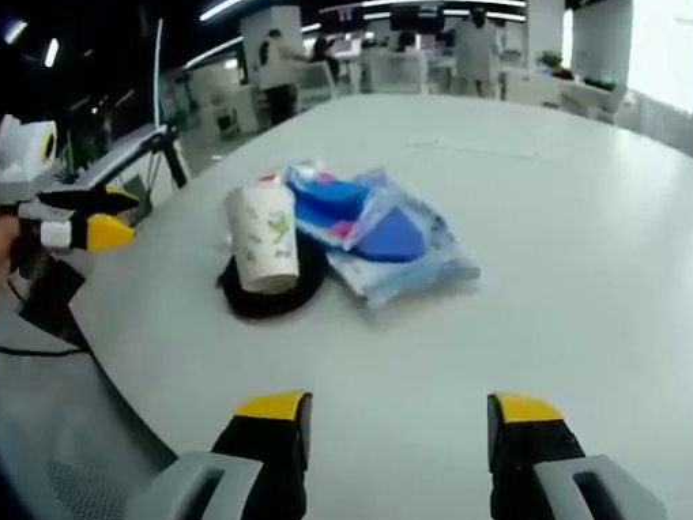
<question>Find which of the spot at pixel 262,253 and the packets at 377,232 lies farther from the camera. Answer in a sentence.</question>
<answer>Of the spot at pixel 262,253 and the packets at 377,232, the one with the larger depth is the packets at 377,232.</answer>
<question>Relative to the camera, is the cup at 263,236 nearer than the spot at pixel 537,381? Yes or no?</question>
<answer>no</answer>
<question>Is the separation between the spot at pixel 530,134 and the camera under 48 inches? Yes or no?</question>
<answer>yes</answer>
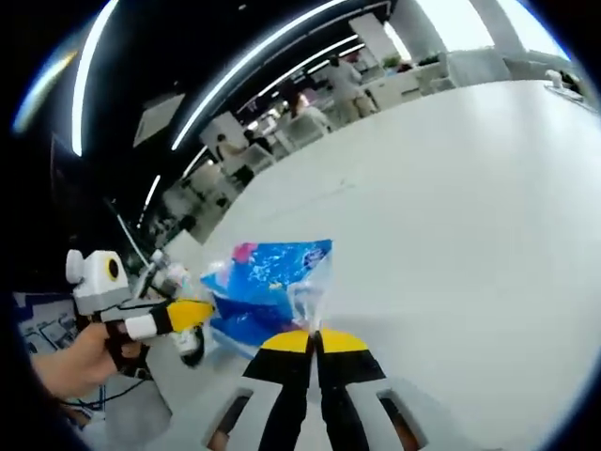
<question>Find which of the spot at pixel 402,265 and the bag at 268,287 lies farther from the camera. Answer in a sentence.</question>
<answer>Of the spot at pixel 402,265 and the bag at 268,287, the one with the larger depth is the spot at pixel 402,265.</answer>
<question>Relative to the camera, is the spot at pixel 287,81 nearer than the spot at pixel 454,147? Yes or no?</question>
<answer>no</answer>
<question>Is the separation between the spot at pixel 244,116 and the camera under 240 inches? Yes or no?</question>
<answer>yes</answer>
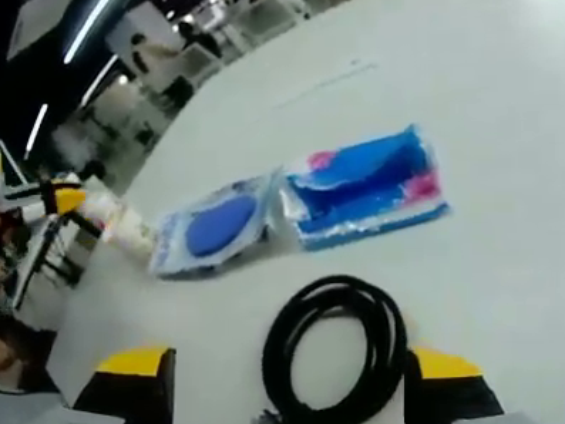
<question>Find which of the spot at pixel 310,115 and the spot at pixel 248,336 lies farther from the camera. Answer in a sentence.</question>
<answer>Of the spot at pixel 310,115 and the spot at pixel 248,336, the one with the larger depth is the spot at pixel 310,115.</answer>
<question>Relative to the camera, is the bottle at 123,224 nearer than the spot at pixel 436,269? Yes or no?</question>
<answer>no</answer>
<question>Is the separation between the spot at pixel 478,131 and the camera under 20 inches? Yes or no?</question>
<answer>yes</answer>
